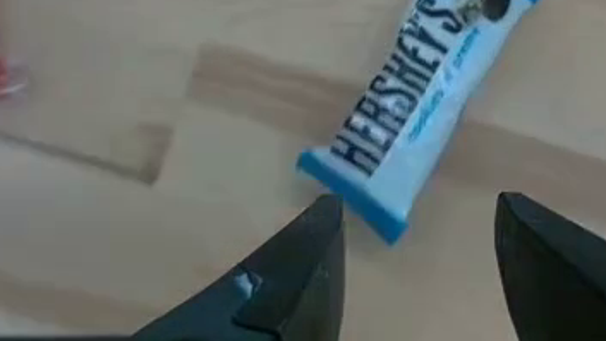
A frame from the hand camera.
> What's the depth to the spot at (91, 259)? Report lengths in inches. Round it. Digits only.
6
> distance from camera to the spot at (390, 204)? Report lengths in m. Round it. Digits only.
0.14
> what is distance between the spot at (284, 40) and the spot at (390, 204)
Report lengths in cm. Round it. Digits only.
6
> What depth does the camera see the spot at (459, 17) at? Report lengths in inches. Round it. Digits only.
6
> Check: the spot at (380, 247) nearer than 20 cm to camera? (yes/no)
yes
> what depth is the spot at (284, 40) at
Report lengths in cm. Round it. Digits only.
16
